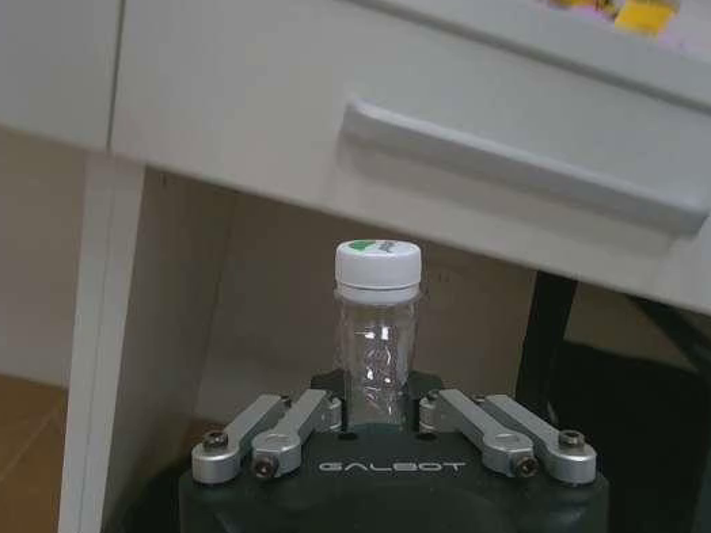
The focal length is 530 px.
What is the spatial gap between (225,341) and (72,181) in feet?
1.115

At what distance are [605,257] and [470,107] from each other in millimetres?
129

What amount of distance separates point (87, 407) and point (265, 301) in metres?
0.456

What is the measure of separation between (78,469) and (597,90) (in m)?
0.462

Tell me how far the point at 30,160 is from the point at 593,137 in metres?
0.785

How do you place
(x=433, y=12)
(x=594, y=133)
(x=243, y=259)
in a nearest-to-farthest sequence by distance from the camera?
(x=433, y=12), (x=594, y=133), (x=243, y=259)

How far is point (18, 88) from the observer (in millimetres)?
290

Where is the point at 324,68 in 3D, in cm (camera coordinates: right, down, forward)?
(-1.7, -10.9, 29.1)

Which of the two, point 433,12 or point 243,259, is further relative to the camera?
point 243,259

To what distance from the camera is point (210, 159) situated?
0.303 meters

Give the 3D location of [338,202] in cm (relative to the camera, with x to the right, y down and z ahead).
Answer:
(-1.0, -3.8, 31.8)

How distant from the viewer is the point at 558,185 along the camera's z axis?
0.305 meters

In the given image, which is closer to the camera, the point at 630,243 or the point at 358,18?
the point at 358,18

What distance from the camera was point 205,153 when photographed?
0.302 metres

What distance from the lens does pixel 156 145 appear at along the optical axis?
30.1 cm

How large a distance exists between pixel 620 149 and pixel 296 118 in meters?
0.191

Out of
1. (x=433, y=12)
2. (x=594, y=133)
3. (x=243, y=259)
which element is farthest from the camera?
(x=243, y=259)

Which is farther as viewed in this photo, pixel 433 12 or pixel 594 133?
pixel 594 133

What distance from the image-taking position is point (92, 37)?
282 mm

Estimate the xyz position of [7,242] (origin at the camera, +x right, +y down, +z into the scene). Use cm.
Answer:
(-54.7, -3.8, 81.9)

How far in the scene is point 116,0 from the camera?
0.277 meters

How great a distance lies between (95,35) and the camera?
0.926 feet

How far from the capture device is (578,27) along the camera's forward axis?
28.7cm
